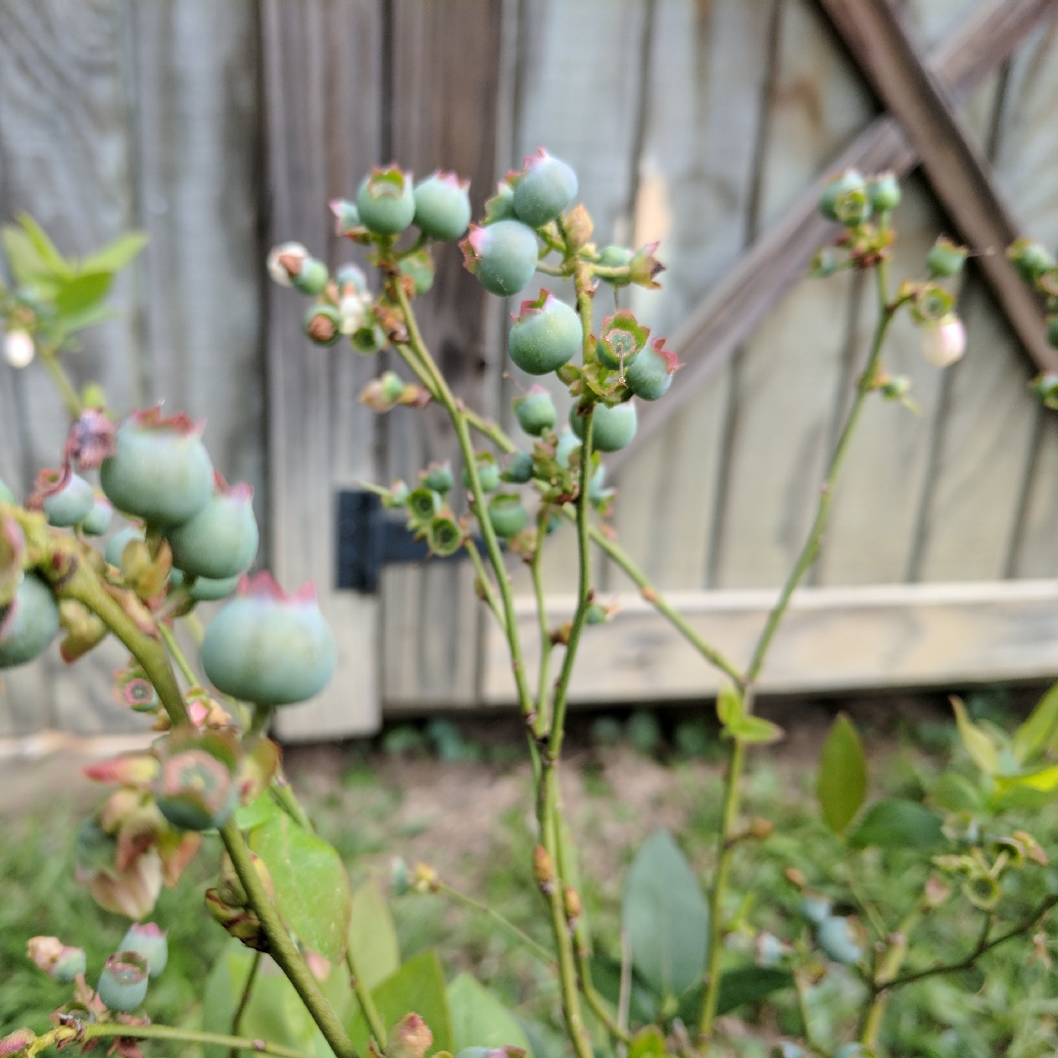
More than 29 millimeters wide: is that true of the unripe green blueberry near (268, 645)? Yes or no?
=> No
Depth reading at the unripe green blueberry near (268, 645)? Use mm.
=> 149
